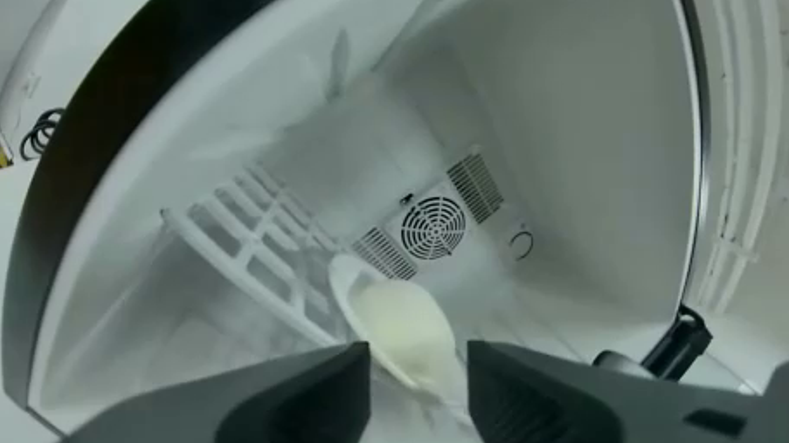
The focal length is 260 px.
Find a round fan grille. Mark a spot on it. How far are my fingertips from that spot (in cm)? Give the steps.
Where the fingertips would meet: at (445, 334), depth ≈ 11.0 cm
Round fan grille: at (433, 232), depth ≈ 29.9 cm
Forward = object depth − fingertip depth = 29.9 − 11.0 = 18.9 cm
Right of the fingertips ≈ -0.1 cm
Down from the fingertips ≈ -3.3 cm
Total distance = √(forward² + right² + down²) = √(18.9² + (-0.1)² + (-3.3)²) = 19.2 cm
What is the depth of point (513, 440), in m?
0.068
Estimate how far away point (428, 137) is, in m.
0.270
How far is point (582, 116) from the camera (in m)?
0.177
